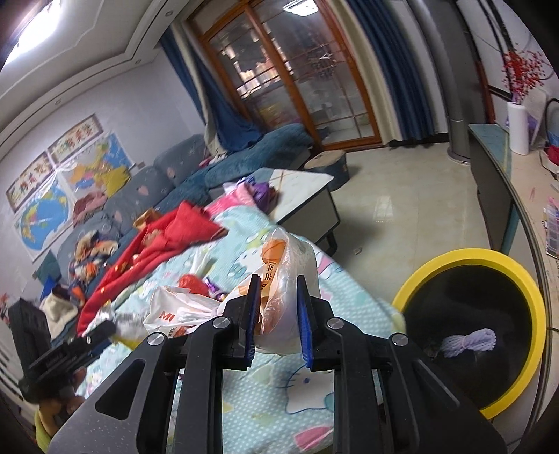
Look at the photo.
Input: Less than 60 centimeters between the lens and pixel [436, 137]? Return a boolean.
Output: False
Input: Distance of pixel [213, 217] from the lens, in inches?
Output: 26.4 inches
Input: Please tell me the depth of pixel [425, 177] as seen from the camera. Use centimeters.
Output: 123.0 centimeters
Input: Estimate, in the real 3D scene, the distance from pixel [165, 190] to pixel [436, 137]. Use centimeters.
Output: 315.5 centimeters
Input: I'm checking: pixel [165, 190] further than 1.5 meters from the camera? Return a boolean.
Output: True
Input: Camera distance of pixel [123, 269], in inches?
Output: 25.8 inches
